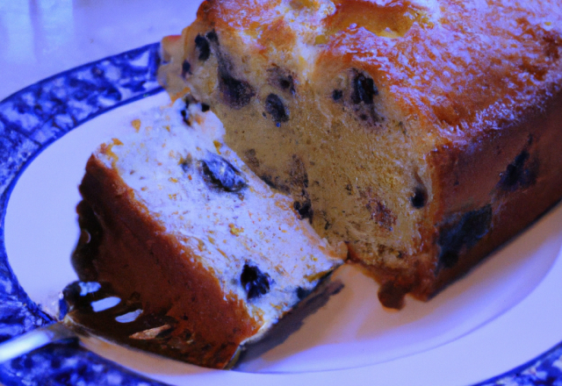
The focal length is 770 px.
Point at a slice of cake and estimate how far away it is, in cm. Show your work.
Location: (189, 242)
Edges: (102, 145), (268, 329)
Size in pixels = √((268 − 102)² + (329 − 145)²) = 248 px
Physical size ≈ 9.0 cm
Distance from the camera = focal length × physical size / size in pixels = 770 × 9.0 / 248 = 27.9 cm
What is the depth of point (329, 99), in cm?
27.2
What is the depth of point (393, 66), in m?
0.251
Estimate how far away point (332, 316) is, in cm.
27.0
